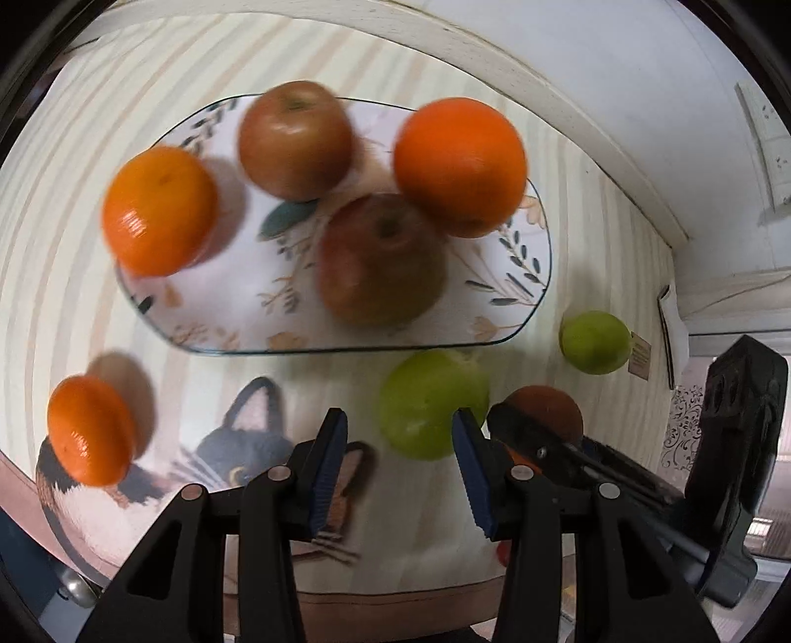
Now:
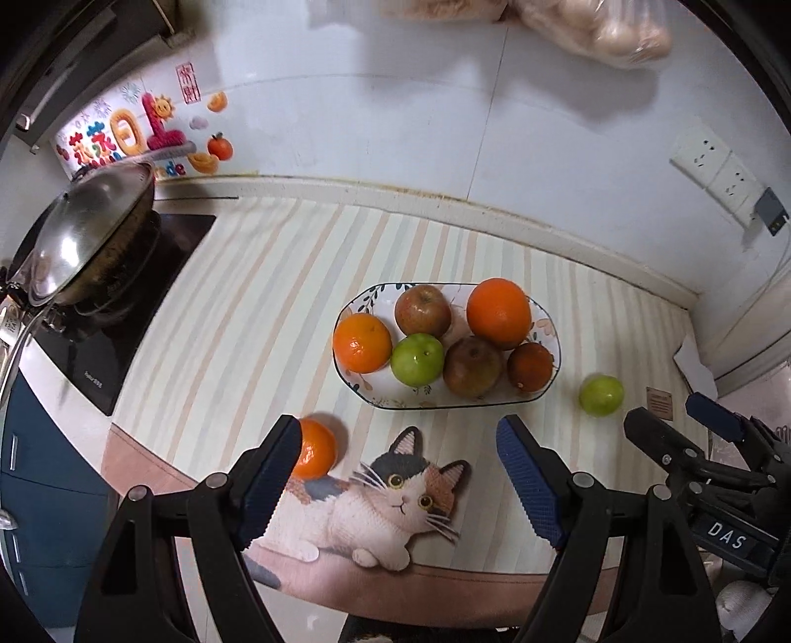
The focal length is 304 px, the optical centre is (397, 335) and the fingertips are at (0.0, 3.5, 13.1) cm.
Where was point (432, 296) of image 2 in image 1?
[315, 100]
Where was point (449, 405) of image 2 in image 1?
[331, 346]
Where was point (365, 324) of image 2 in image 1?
[155, 169]
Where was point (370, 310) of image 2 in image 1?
[203, 147]
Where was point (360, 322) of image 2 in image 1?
[149, 166]
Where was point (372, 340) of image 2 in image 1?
[162, 202]
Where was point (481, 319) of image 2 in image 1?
[426, 164]
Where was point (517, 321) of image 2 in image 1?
[502, 175]
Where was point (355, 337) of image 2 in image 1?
[132, 200]
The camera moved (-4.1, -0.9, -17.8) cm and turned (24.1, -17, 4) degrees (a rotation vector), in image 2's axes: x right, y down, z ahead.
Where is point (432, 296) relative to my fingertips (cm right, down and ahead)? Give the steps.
Match in image 1: (315, 100)
Lens distortion: too large to triangulate
Depth by eye ≈ 31.8 cm
Right of the camera = (x - centre x) × depth / focal length = (432 - 397) × 31.8 / 304 = 3.7 cm
Down from the camera = (y - centre y) × depth / focal length = (296 - 335) × 31.8 / 304 = -4.1 cm
From the fingertips = (right, down, depth) - fingertips = (3.7, -4.1, 31.8) - (0.0, 3.5, 13.1) = (3.7, -7.6, 18.7) cm
Between the fingers? no
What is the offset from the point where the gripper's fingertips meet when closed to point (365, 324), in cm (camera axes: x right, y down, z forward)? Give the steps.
Match in image 1: (155, 169)
Lens distortion: too large to triangulate
Depth by eye ≈ 30.6 cm
Right of the camera = (x - centre x) × depth / focal length = (365 - 397) × 30.6 / 304 = -3.2 cm
Down from the camera = (y - centre y) × depth / focal length = (324 - 335) × 30.6 / 304 = -1.1 cm
From the fingertips = (right, down, depth) - fingertips = (-3.2, -1.1, 30.6) - (0.0, 3.5, 13.1) = (-3.2, -4.6, 17.5) cm
Between the fingers? no
